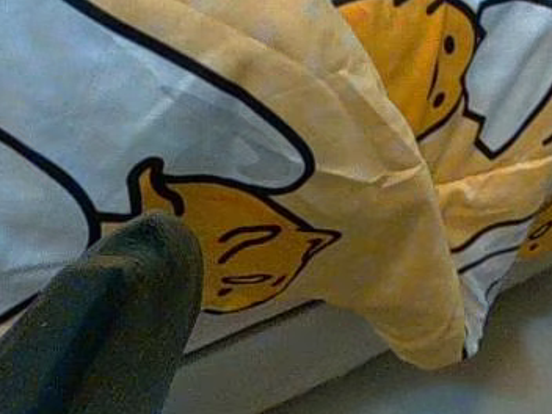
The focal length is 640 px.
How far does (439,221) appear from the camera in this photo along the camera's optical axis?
1.371 feet

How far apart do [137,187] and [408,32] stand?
0.635 ft

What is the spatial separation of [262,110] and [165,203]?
71 mm

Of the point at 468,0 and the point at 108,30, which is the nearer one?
the point at 108,30

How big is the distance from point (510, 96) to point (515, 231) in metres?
0.12

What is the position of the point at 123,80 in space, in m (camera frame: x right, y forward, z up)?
(-0.066, 0.290, 0.055)

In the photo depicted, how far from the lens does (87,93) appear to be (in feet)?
0.95

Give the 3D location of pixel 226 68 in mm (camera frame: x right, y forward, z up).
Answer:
(-22, 297, 63)

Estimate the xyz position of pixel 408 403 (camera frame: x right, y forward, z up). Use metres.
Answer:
(0.175, 0.829, -0.260)

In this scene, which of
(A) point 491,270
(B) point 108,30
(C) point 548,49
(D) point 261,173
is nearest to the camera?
(B) point 108,30

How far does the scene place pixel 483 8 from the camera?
0.41m

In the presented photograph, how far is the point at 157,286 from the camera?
3.42 inches

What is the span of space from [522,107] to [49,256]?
0.33 meters

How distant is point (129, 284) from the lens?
7.9 cm

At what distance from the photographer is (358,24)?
1.237 feet

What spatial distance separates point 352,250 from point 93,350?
1.155ft

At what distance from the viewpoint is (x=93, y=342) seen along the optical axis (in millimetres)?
69

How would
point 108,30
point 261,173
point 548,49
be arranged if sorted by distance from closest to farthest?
point 108,30 → point 261,173 → point 548,49

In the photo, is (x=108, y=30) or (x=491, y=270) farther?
(x=491, y=270)

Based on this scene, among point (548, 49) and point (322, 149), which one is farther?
point (548, 49)

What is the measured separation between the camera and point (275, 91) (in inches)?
12.16

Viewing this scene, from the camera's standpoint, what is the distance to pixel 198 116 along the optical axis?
1.003 feet

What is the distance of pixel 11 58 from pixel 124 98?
1.81 inches
